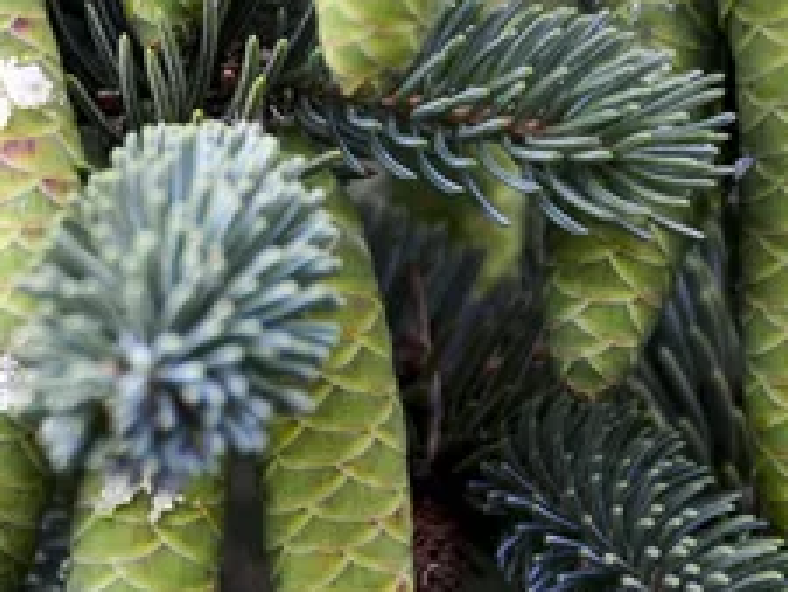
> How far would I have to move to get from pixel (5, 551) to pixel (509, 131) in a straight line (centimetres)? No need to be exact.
Roughly 9 centimetres in a straight line.
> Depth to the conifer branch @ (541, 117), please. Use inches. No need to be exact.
The camera is 16 inches from the conifer branch @ (541, 117).
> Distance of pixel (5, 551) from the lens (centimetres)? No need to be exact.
It's 39 centimetres away.
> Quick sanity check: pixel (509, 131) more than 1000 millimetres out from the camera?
Nope
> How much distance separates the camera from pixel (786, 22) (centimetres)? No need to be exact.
Estimated at 42 centimetres.
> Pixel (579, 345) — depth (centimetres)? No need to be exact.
Its depth is about 42 centimetres.
